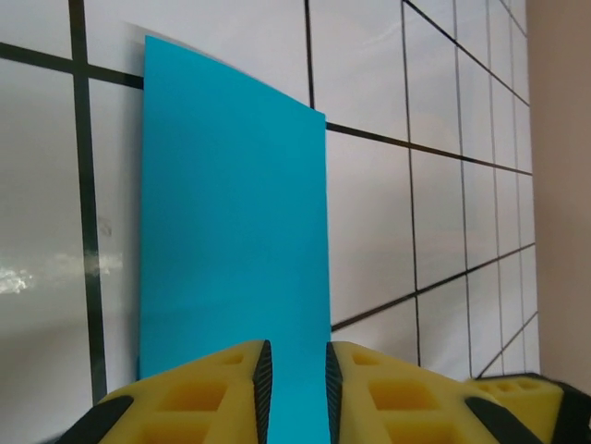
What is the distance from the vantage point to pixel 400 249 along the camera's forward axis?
0.232m

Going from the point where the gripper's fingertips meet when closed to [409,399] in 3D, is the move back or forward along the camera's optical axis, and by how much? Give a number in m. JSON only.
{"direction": "back", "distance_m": 0.021}

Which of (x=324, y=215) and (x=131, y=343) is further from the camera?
(x=324, y=215)

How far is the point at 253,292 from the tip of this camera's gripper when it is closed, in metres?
0.053

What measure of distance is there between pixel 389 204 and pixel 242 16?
0.433 ft

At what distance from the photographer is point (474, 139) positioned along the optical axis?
13.57 inches

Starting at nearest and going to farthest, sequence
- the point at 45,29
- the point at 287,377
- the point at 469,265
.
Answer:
the point at 45,29
the point at 287,377
the point at 469,265

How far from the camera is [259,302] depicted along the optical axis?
0.477 ft

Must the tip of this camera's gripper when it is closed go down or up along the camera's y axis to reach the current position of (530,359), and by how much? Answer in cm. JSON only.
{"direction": "down", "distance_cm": 15.1}

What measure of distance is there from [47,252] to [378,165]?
17.1 centimetres

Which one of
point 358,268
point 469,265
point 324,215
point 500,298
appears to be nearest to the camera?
point 324,215

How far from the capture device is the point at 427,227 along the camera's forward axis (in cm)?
26.2

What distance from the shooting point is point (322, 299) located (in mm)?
174

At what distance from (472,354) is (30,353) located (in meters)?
0.335

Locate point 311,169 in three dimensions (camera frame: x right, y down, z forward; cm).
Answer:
(0.8, -2.5, 17.1)

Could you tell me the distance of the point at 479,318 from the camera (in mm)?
341

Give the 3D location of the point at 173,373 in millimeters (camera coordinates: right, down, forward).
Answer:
(-24, 30, 73)

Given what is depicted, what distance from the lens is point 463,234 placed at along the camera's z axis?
31.5cm

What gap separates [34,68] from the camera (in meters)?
0.093

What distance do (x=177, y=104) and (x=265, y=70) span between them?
0.048 meters

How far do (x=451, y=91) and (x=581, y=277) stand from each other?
432mm

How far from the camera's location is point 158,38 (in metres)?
0.118

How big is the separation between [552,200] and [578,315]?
18.0 centimetres

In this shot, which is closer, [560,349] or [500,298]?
[500,298]

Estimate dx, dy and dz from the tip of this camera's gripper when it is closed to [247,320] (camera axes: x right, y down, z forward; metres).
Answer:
(-0.019, 0.003, 0.047)

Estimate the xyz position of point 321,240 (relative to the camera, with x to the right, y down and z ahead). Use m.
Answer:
(0.013, 0.008, 0.175)

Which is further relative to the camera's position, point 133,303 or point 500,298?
point 500,298
